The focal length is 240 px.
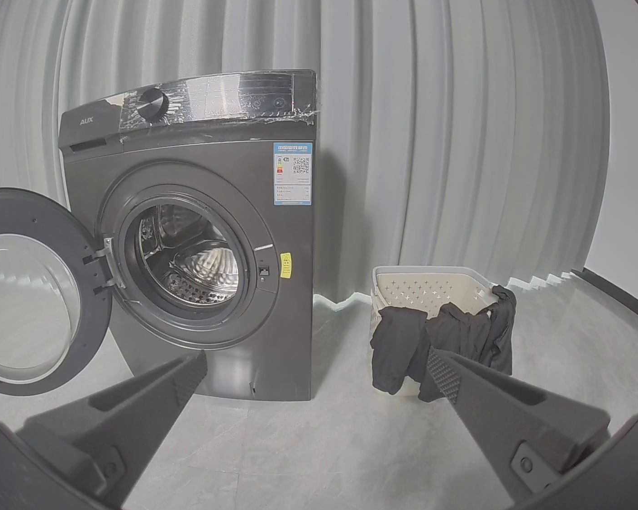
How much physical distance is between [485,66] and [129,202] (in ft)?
4.70

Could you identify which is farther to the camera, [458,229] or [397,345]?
[458,229]

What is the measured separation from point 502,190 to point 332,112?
925 mm

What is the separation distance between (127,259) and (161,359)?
0.31 metres

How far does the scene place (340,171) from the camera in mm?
912

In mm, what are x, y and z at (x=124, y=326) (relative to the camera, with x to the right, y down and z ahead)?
(-537, 209, 525)

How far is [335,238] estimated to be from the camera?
1.03 meters

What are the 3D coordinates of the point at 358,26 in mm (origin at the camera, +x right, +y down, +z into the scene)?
(161, -882, 662)

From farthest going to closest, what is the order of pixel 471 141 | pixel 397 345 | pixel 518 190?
1. pixel 518 190
2. pixel 471 141
3. pixel 397 345

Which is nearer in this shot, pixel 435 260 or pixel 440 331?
pixel 440 331

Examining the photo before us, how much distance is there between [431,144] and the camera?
0.90m

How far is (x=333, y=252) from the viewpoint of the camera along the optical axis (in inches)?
41.50

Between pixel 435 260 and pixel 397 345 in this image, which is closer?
pixel 397 345

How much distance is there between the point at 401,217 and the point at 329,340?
608 mm

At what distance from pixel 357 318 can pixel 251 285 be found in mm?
702

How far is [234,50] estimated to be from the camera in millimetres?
688

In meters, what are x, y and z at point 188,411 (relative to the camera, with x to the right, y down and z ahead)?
(-0.395, 0.490, 0.593)

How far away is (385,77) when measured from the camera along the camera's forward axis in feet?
2.62

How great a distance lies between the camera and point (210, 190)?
408mm

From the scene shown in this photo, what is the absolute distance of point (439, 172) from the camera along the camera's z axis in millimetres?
926

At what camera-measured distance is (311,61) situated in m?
0.74

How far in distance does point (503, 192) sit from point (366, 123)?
30.88 inches

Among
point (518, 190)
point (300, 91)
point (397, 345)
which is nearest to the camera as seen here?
point (300, 91)
